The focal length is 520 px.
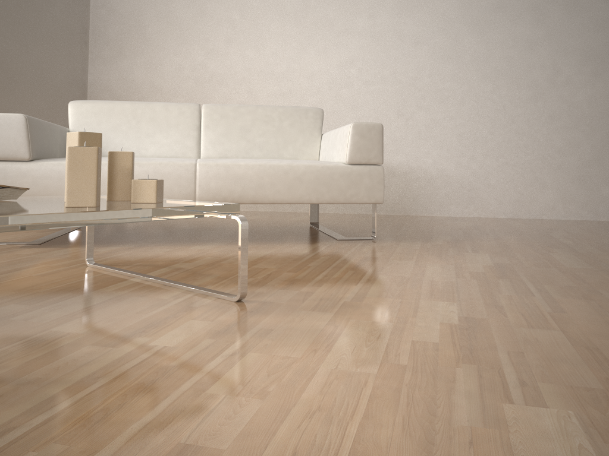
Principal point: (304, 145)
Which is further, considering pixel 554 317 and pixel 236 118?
pixel 236 118

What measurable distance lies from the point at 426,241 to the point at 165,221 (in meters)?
1.81

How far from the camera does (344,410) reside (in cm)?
72

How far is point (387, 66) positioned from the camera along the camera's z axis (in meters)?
4.29

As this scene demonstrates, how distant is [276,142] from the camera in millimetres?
3031

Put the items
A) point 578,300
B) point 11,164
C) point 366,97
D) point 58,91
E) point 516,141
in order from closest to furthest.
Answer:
1. point 578,300
2. point 11,164
3. point 516,141
4. point 366,97
5. point 58,91

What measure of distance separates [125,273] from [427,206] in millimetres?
2928

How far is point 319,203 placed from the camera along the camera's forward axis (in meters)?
2.44

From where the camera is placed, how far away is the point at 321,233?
2.86 metres

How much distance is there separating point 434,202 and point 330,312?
10.0ft

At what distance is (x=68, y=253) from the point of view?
6.90 ft

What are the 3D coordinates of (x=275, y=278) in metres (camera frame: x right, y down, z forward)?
(-0.09, 0.42, 1.64)

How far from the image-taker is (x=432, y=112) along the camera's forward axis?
4.18 metres

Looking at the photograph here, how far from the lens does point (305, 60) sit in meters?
4.47

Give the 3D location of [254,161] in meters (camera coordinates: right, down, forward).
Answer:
(-0.23, 0.08, 2.42)

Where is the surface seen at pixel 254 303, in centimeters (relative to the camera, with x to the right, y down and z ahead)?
(-13, 40, 132)

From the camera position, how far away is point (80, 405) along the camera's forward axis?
74 centimetres

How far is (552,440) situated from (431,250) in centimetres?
164

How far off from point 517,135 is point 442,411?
361 centimetres

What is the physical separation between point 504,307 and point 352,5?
348cm

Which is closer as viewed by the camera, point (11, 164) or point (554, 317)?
point (554, 317)

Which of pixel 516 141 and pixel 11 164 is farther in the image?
pixel 516 141

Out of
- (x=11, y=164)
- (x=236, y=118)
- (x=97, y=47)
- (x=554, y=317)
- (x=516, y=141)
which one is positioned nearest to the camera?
(x=554, y=317)
